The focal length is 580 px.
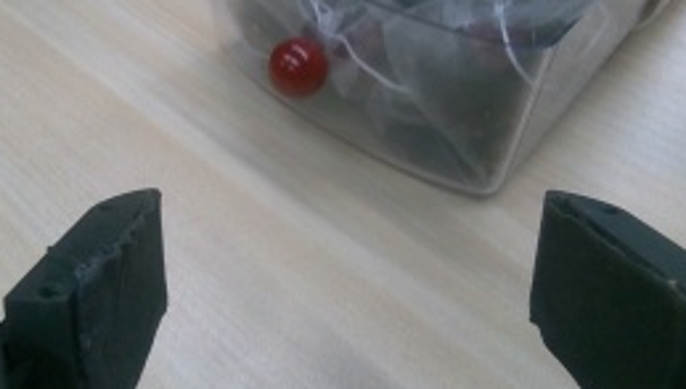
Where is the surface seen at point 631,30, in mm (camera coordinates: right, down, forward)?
(118, -68, 245)

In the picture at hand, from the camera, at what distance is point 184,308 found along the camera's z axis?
0.144 meters

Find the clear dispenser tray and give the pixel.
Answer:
[475,152]

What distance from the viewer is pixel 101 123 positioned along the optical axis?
0.610ft

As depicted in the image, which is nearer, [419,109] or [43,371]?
[43,371]

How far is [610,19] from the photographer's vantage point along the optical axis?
183 millimetres

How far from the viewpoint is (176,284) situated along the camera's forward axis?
0.149 m

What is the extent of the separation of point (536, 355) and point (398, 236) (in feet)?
0.154

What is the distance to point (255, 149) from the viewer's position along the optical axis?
18.5cm

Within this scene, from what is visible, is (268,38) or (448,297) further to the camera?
(268,38)

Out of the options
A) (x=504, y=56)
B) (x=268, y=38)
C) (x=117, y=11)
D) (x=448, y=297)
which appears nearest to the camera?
(x=504, y=56)

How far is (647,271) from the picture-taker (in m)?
0.074

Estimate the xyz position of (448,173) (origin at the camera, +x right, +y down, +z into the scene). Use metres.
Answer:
(0.031, -0.006, 0.173)

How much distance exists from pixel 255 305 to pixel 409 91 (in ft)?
0.227

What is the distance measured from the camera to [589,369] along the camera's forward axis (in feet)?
0.278

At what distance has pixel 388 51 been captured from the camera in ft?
0.486

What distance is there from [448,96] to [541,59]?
24 millimetres

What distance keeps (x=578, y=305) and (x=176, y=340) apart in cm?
9.3
